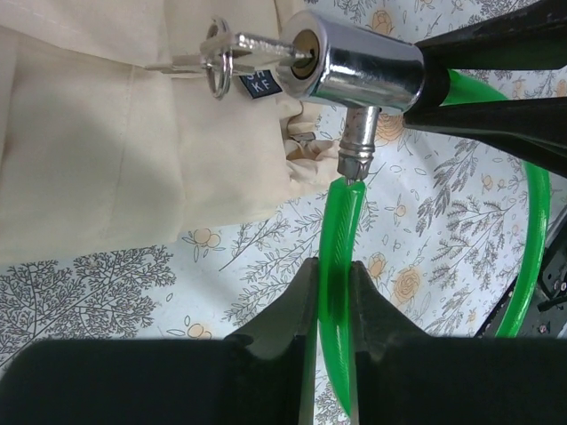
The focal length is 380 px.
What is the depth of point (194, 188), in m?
0.175
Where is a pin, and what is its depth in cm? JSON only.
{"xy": [357, 145], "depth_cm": 11.4}
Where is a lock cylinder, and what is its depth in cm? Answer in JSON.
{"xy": [353, 65], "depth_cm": 9.7}
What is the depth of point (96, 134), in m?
0.141
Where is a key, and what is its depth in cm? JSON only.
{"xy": [259, 43], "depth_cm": 8.7}
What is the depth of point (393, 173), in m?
0.290
